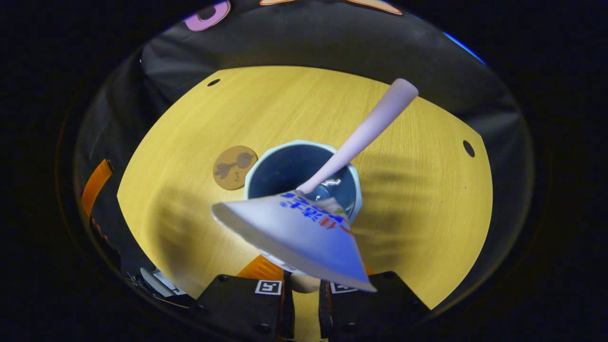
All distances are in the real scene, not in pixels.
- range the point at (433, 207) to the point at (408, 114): 22.7 centimetres
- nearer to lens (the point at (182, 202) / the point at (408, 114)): the point at (182, 202)
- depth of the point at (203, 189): 21.9 centimetres
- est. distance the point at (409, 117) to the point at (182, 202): 50.1 centimetres
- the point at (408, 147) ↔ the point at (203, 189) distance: 36.6 centimetres
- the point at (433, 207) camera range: 17.0 centimetres
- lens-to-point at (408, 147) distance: 21.8 centimetres
